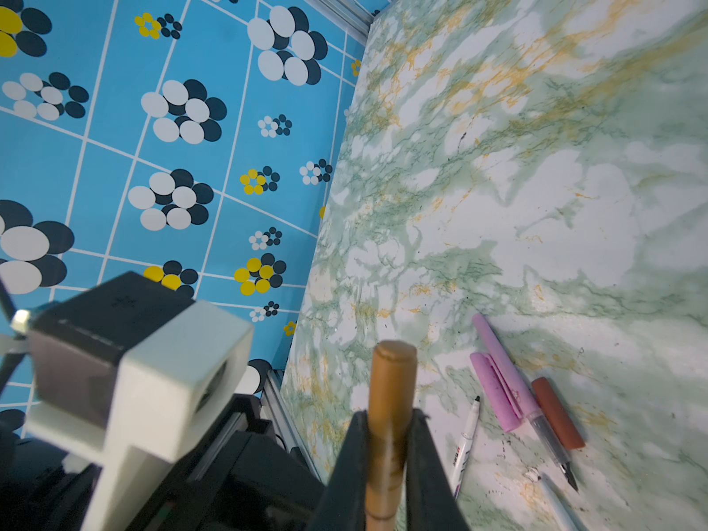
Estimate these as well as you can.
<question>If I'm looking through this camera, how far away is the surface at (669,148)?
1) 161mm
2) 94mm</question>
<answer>1)</answer>
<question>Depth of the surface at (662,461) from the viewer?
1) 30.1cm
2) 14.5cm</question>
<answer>2)</answer>
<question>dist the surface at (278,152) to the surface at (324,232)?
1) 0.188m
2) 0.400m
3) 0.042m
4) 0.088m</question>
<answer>1)</answer>
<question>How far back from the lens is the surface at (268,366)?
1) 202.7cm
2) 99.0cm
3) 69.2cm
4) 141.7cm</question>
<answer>3)</answer>
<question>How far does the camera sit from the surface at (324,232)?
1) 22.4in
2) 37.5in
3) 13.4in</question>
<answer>1)</answer>
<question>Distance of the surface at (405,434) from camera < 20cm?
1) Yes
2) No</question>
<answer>1)</answer>
